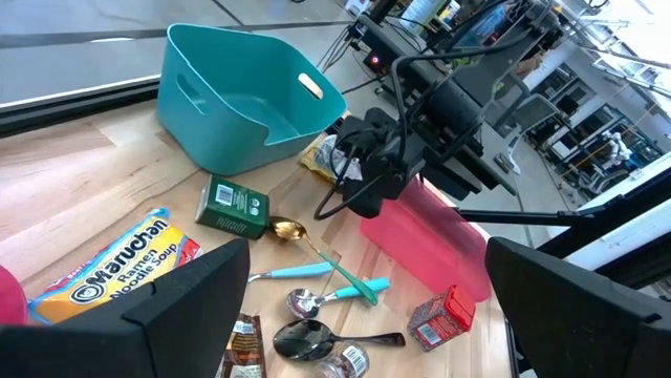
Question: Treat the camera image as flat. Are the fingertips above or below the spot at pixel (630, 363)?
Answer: The fingertips appear above the spot at pixel (630, 363) in the camera image.

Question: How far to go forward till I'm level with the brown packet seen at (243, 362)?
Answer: 5.5 inches forward.

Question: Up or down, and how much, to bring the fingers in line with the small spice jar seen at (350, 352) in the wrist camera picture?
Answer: Just 9.0 inches down.

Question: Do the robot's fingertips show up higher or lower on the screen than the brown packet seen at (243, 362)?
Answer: The robot's fingertips are higher in the shot.

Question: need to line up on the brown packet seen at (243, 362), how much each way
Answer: Slide 3.8 inches left and 7.7 inches down.

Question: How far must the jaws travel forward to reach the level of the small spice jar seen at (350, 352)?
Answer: It's 7.3 inches.

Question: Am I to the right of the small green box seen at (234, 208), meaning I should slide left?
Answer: yes

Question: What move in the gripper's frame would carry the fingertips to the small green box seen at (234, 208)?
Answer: Go 5.3 inches left, 4.0 inches down and 10.9 inches forward.

